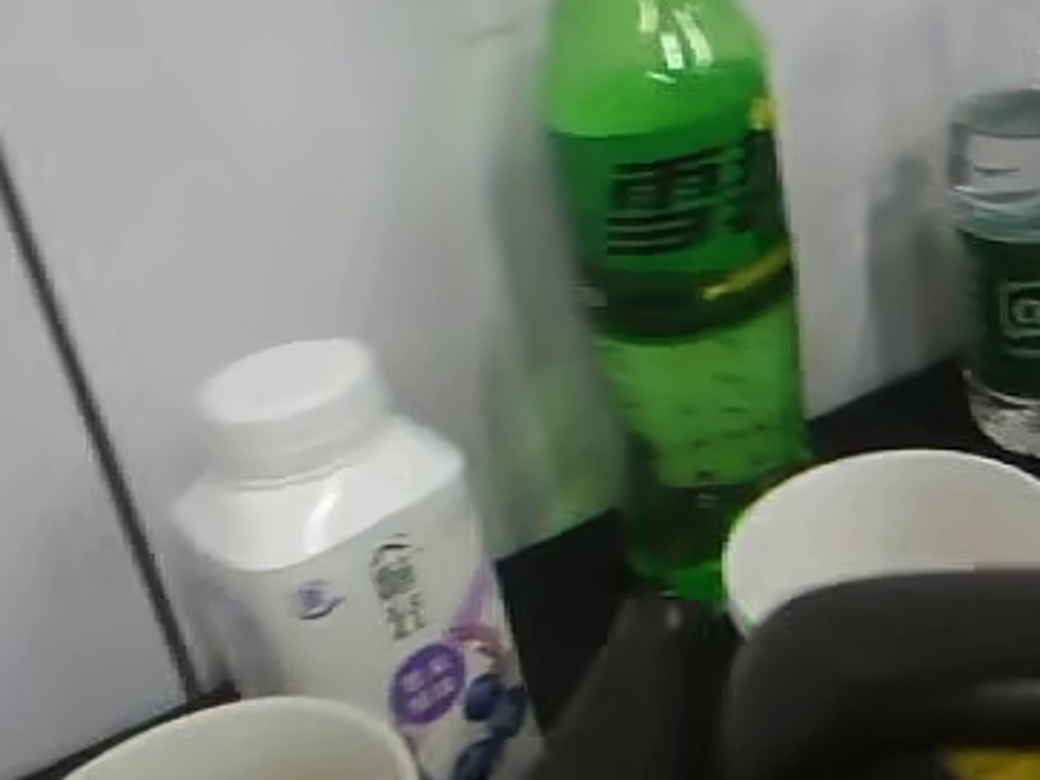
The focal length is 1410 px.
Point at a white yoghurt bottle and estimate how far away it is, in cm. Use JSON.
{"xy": [333, 526], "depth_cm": 29.0}
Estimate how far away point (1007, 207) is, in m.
0.399
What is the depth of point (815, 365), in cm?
46.2
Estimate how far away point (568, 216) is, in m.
0.346
